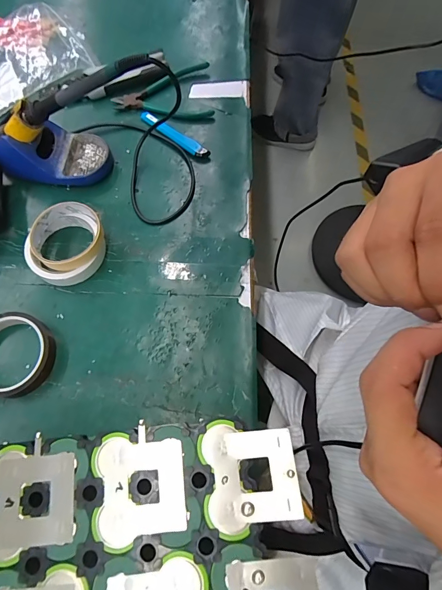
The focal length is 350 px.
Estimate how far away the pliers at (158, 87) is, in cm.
52.4
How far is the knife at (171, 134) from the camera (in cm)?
49.9
